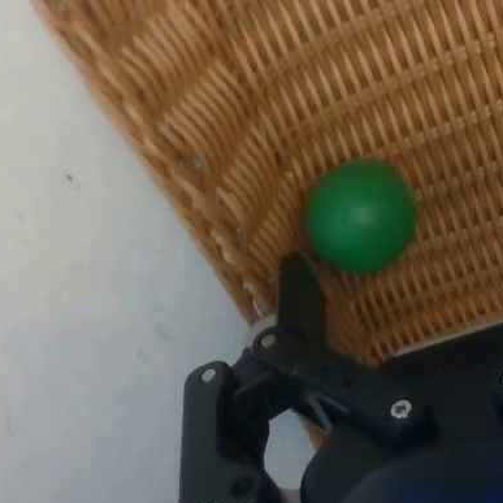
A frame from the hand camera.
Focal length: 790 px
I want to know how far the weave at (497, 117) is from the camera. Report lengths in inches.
roughly 12.6 inches
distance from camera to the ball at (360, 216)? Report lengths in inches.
roughly 12.2 inches
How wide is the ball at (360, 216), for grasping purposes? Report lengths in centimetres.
roughly 4.5 centimetres
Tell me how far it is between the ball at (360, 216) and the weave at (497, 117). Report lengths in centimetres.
roughly 7.0 centimetres
